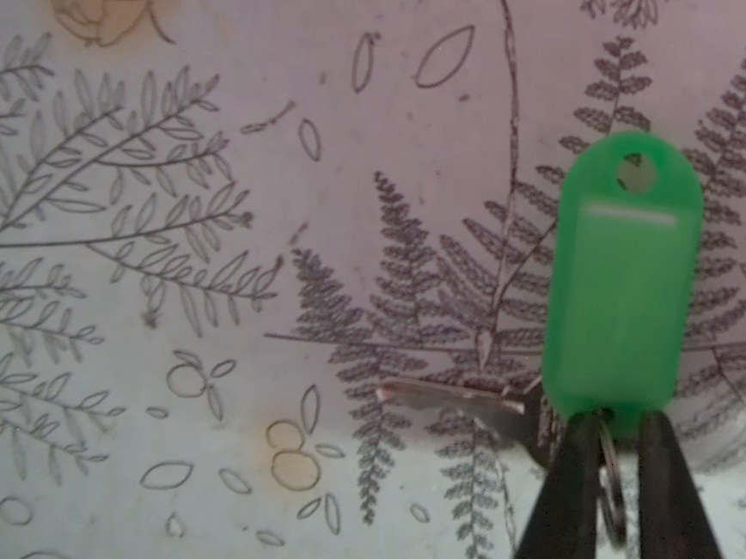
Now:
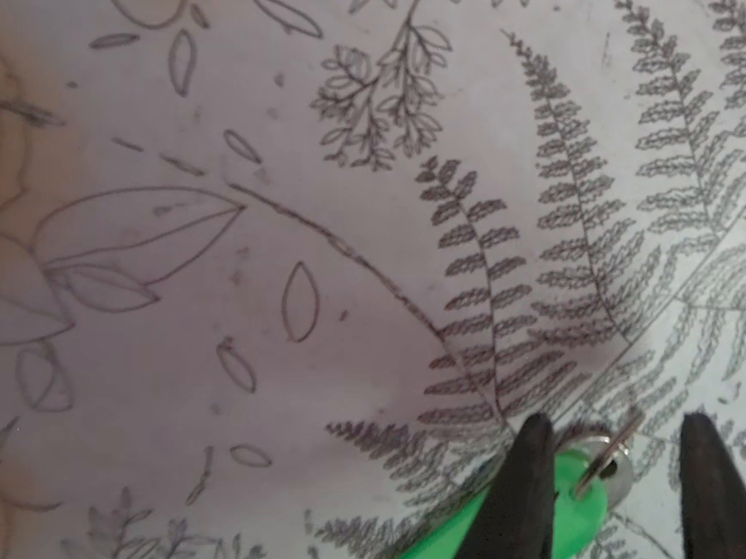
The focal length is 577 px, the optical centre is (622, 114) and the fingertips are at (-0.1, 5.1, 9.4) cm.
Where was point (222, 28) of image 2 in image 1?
out of view
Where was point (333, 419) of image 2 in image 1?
[385, 171]
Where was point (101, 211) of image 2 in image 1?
out of view
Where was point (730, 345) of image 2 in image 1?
[724, 444]
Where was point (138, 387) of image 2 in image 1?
[293, 10]
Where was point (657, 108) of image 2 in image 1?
out of view
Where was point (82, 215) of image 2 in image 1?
out of view
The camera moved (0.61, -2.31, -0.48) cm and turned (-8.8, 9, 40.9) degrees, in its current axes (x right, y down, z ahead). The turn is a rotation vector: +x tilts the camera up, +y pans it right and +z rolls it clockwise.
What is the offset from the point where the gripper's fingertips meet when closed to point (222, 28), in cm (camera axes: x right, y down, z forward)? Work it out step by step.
In image 1: out of view, so can't triangulate
Depth ≈ 7.9 cm
Right of the camera = (x − centre x) × depth ÷ focal length = (222 − 622) × 7.9 ÷ 577 = -5.5 cm
Down from the camera = (y − centre y) × depth ÷ focal length = (28 − 114) × 7.9 ÷ 577 = -1.2 cm
Offset = (right, down, depth) − fingertips = (-5.5, -1.2, 7.9) − (-0.1, 5.1, 9.4) = (-5.4, -6.3, -1.5) cm
Between the fingers? no
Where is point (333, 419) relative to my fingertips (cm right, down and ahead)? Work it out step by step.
In image 1: (385, 171)
Lens distortion: small, but non-square pixels can throw off triangulation
Depth ≈ 9.6 cm
Right of the camera ≈ -4.8 cm
Down from the camera ≈ 4.7 cm
Offset = (right, down, depth) − fingertips = (-4.8, 4.7, 9.6) − (-0.1, 5.1, 9.4) = (-4.7, -0.4, 0.2) cm
Between the fingers? maybe
